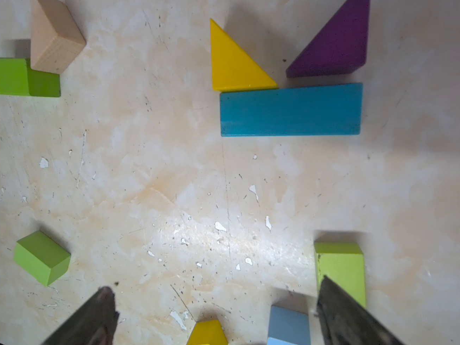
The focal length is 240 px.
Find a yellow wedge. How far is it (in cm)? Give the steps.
Location: (235, 62)
Edges: (212, 85), (245, 52)
Size in pixels = √((245 − 212)² + (85 − 52)²) = 47 px
Actual size ≈ 2.8 cm
Distance from the camera = focal length × actual size / size in pixels = 240 × 2.8 / 47 = 14.3 cm
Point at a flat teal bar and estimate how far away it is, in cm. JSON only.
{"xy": [289, 110], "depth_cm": 15.6}
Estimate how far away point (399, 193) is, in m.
0.16
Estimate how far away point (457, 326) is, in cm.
16.1
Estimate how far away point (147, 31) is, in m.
0.19
